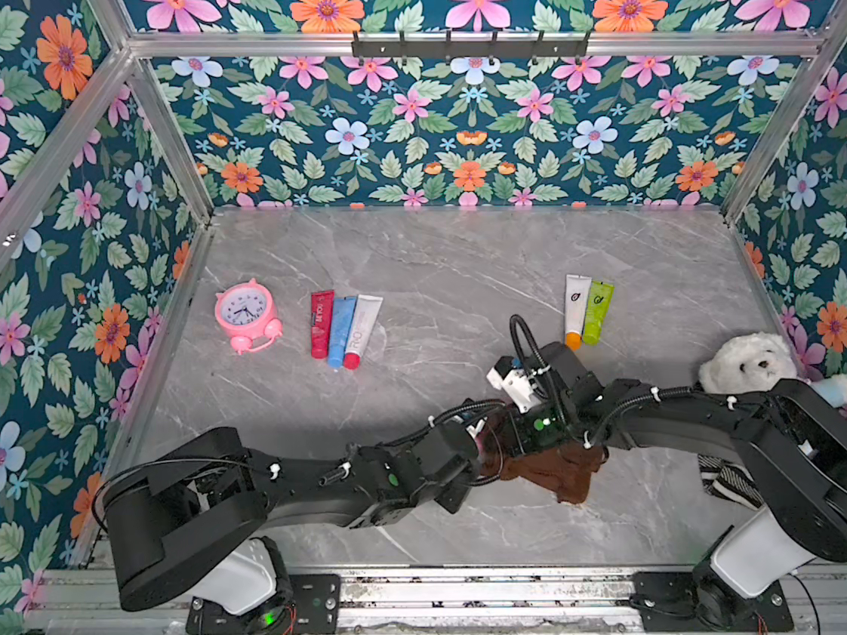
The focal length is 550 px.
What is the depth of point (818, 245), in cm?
99.6
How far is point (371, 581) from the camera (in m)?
0.78
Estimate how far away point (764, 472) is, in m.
0.46
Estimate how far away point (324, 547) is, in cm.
80.3
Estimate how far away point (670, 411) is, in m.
0.62
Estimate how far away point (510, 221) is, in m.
1.21
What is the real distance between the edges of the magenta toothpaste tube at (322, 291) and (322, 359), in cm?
14.3
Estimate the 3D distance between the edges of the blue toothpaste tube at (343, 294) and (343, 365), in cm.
14.7
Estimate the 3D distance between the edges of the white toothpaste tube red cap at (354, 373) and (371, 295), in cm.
15.7
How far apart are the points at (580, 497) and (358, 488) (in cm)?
41.0
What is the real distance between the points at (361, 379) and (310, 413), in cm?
10.4
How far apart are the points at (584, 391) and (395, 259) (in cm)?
52.7
